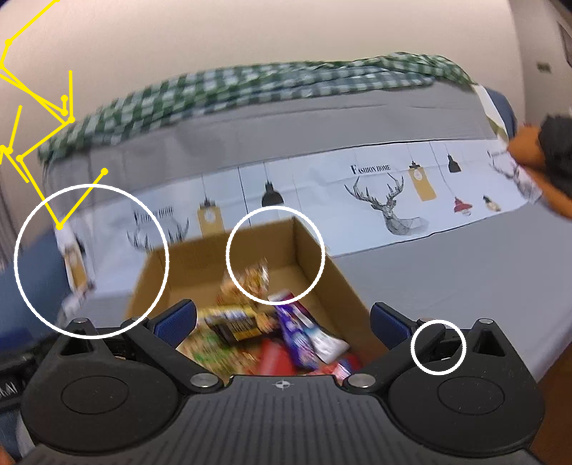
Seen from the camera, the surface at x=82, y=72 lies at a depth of 59.8 cm.
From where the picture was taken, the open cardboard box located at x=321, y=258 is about 37.3 cm away.
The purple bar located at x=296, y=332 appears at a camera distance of 33.2 cm.
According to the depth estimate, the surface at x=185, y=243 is 46.3 cm from the camera.
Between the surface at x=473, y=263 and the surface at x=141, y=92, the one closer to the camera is the surface at x=473, y=263.
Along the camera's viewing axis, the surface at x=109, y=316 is 47.7 cm out.
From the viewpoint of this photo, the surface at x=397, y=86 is 71.9 cm away.
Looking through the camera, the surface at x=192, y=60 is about 70.4 cm away.
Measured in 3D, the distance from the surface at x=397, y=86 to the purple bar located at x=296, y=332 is 81.9 cm.
